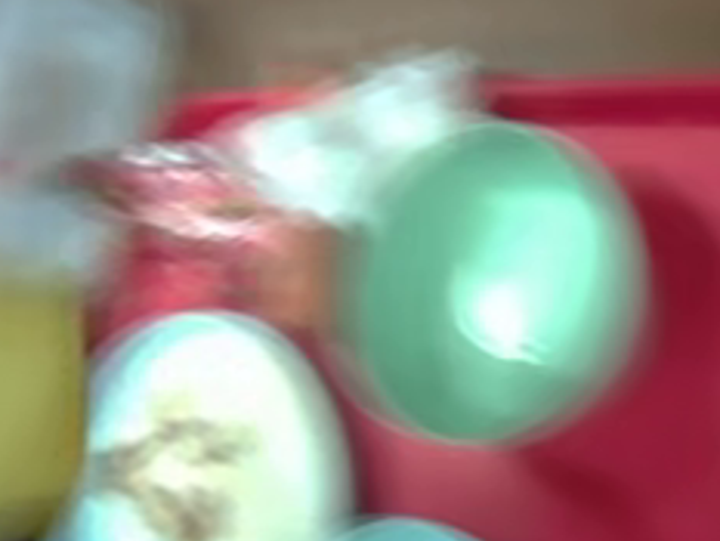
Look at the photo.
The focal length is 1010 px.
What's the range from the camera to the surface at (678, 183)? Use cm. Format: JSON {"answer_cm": 37.0}
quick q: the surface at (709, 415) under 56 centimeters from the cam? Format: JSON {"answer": true}
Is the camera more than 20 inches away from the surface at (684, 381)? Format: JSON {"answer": false}
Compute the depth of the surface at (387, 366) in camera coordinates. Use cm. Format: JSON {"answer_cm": 39.0}
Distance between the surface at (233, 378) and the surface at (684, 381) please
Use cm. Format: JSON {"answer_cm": 21.7}
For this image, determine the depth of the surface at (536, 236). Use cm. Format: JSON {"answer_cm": 39.8}
